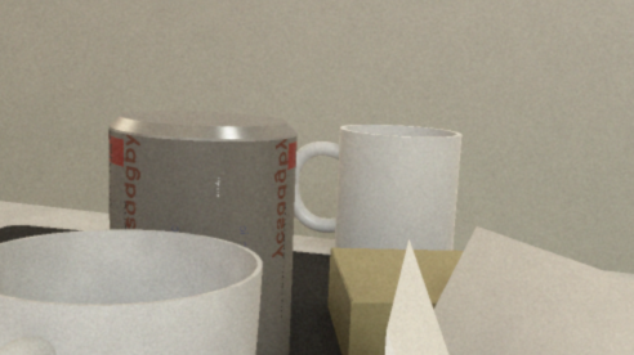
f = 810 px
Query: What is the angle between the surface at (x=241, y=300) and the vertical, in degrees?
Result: 2 degrees
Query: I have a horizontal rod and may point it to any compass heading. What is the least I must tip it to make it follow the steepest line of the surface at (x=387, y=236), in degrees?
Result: 90 degrees
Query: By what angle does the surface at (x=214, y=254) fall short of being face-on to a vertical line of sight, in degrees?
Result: 88 degrees
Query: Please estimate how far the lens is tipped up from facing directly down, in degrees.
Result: 81 degrees
